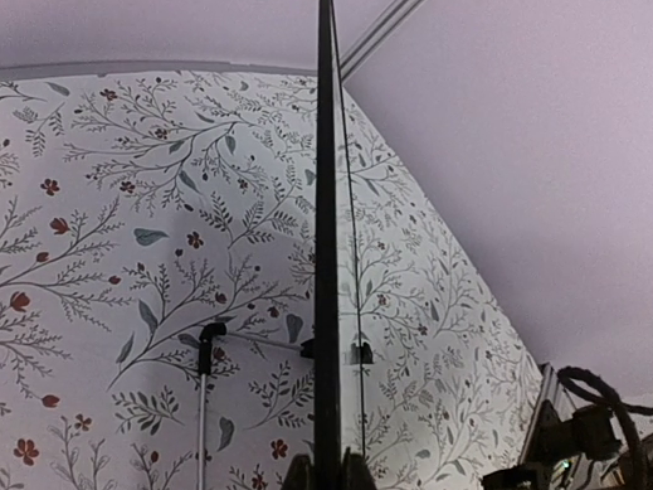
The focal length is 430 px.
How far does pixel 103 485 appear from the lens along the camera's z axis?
0.225 m

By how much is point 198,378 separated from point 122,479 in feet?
0.333

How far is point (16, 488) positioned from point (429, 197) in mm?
781

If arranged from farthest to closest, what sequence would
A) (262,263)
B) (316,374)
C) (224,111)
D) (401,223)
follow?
1. (401,223)
2. (224,111)
3. (262,263)
4. (316,374)

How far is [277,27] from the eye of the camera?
58.9cm

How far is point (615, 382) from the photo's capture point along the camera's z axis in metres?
0.679

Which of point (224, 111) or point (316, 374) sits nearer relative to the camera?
point (316, 374)

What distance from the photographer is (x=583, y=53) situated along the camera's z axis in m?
0.581

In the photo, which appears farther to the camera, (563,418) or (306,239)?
(563,418)

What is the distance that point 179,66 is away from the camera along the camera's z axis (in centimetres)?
50.7

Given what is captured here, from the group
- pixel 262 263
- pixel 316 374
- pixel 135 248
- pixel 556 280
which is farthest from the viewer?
pixel 556 280

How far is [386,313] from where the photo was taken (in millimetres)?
510

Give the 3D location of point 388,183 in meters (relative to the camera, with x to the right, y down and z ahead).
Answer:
(0.101, -0.101, 0.692)

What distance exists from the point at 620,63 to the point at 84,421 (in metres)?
0.828

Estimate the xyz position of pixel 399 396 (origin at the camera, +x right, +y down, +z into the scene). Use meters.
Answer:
(0.081, 0.166, 0.449)

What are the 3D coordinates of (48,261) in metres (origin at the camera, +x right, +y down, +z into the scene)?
(-0.211, 0.012, 0.280)

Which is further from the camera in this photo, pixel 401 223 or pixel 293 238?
pixel 401 223

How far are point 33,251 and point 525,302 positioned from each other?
2.561ft

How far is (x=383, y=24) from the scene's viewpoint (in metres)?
0.753

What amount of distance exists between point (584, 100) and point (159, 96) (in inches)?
25.50

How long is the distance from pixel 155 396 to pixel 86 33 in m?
0.381

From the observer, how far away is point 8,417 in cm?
20.7

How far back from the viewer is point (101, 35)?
1.308 feet
